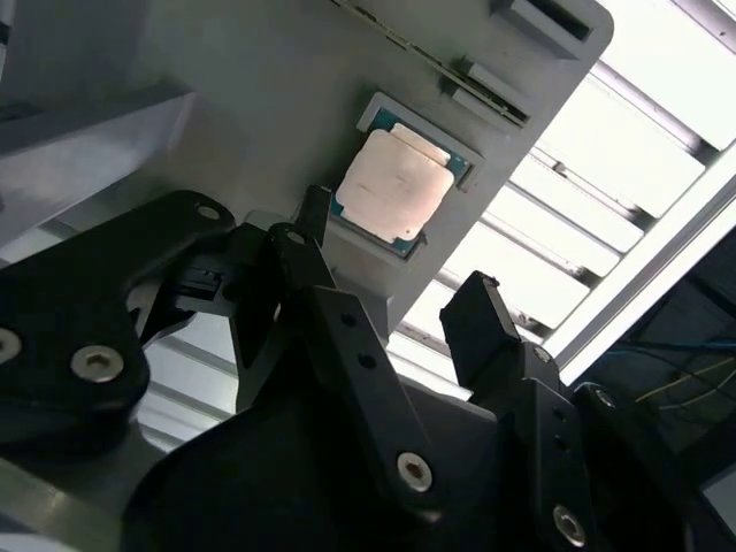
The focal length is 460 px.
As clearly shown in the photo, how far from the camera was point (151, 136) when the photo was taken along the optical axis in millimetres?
179

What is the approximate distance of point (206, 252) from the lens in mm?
100

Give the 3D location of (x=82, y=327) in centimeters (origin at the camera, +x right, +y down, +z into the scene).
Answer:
(-4.1, 0.8, 6.4)

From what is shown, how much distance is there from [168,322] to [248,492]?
0.162 feet

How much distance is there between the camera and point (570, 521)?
0.220ft

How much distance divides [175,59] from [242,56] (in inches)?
1.13

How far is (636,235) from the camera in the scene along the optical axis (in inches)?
9.32

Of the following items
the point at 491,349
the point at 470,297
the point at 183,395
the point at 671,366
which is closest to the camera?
the point at 491,349

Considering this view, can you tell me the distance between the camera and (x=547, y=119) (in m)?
0.204

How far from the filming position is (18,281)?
66 mm

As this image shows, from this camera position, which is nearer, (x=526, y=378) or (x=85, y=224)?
(x=526, y=378)

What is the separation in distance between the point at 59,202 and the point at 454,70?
154 mm

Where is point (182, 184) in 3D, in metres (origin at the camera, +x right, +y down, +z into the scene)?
(-0.089, -0.043, 0.218)

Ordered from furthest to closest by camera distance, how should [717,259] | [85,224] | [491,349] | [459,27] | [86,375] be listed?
[717,259] → [85,224] → [459,27] → [491,349] → [86,375]

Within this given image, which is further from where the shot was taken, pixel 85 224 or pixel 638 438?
pixel 85 224

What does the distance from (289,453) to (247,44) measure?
0.179 meters

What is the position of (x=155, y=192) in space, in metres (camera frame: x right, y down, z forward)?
(-0.103, -0.039, 0.220)

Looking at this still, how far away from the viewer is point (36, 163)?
10.8cm

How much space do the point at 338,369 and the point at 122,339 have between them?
33mm

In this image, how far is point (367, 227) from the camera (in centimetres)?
21.3

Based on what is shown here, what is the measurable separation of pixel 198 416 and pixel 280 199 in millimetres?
166

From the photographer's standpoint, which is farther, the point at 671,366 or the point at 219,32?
the point at 671,366

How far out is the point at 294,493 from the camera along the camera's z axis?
0.061m
